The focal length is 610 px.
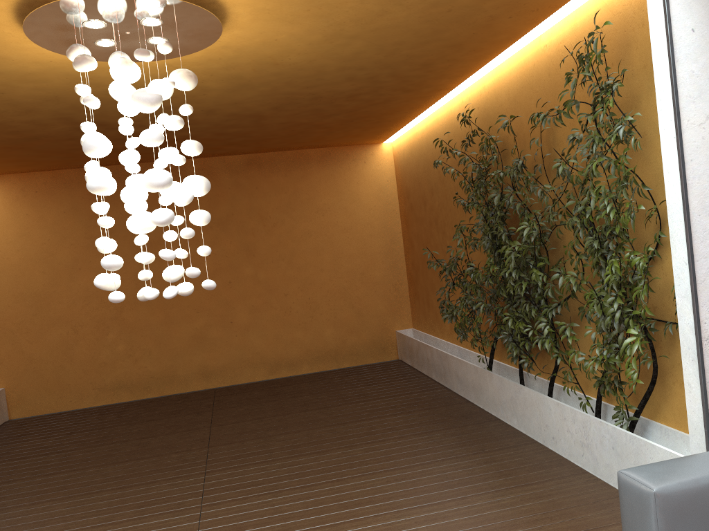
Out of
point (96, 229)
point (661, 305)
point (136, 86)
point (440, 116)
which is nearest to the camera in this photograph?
point (661, 305)

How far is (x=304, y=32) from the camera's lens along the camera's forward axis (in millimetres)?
3809

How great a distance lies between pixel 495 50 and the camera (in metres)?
4.65

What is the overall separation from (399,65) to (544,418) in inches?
114

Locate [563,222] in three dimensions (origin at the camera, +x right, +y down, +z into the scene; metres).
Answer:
(1.38, -0.28, 4.05)

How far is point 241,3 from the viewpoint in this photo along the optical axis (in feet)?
10.7

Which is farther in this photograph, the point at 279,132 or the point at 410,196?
the point at 410,196

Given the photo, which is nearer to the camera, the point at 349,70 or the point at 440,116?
the point at 349,70

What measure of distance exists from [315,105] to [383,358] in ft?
13.0

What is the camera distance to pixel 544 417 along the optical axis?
4.51 metres

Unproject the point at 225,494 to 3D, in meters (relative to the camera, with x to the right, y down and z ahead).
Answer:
(-0.91, 1.62, 4.33)

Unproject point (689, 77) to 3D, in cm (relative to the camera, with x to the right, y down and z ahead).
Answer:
(157, -88, 287)

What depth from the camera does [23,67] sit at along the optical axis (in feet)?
12.6

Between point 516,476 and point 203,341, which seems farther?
point 203,341

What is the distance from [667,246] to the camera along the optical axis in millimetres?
3391

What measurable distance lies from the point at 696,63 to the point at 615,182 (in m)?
0.75

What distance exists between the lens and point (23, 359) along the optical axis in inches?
298

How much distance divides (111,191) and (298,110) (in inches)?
124

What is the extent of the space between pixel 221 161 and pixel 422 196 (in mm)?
2672

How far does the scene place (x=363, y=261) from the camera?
841cm

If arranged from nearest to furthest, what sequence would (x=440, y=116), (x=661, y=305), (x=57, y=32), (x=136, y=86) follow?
(x=57, y=32) → (x=661, y=305) → (x=136, y=86) → (x=440, y=116)

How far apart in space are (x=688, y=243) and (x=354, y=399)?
14.0 ft

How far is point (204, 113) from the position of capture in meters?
5.57
